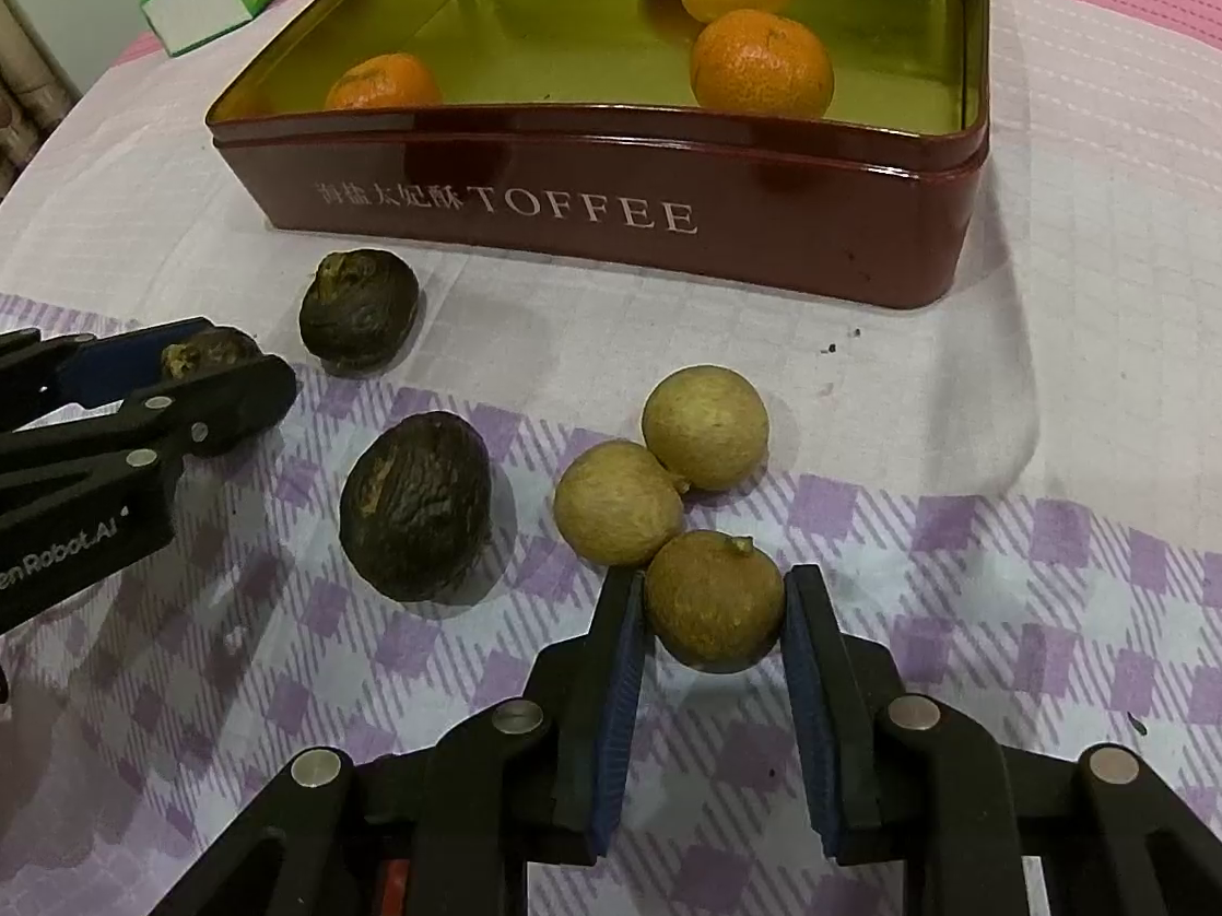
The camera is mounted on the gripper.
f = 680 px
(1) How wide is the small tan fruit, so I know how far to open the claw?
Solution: 2.4 cm.
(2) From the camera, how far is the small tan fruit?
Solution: 10.8 cm.
